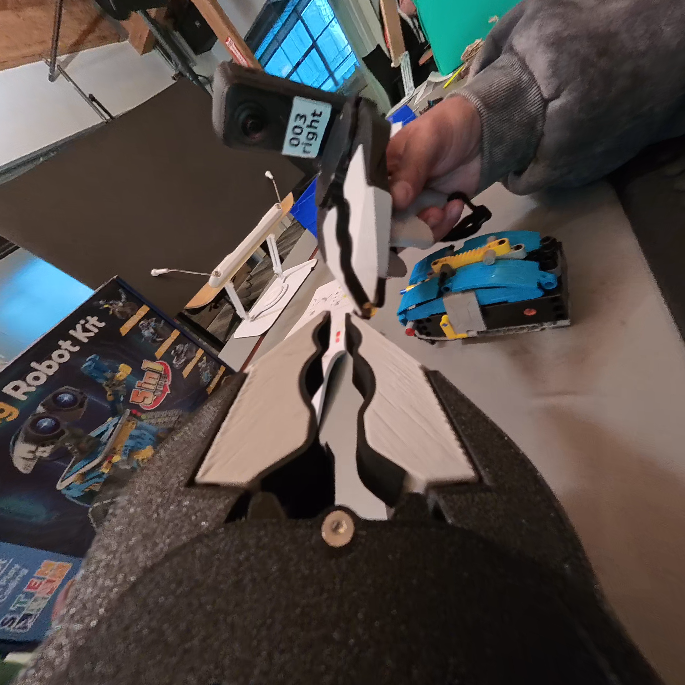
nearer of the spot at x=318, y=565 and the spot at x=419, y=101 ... The spot at x=318, y=565
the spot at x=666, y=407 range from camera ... 141 millimetres
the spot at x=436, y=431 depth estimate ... 75 millimetres
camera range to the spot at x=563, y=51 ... 182 millimetres
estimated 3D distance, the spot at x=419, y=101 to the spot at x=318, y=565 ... 1556 millimetres
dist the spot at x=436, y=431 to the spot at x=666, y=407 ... 151 millimetres
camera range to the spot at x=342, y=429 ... 267 millimetres
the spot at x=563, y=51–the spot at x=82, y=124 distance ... 4924 millimetres
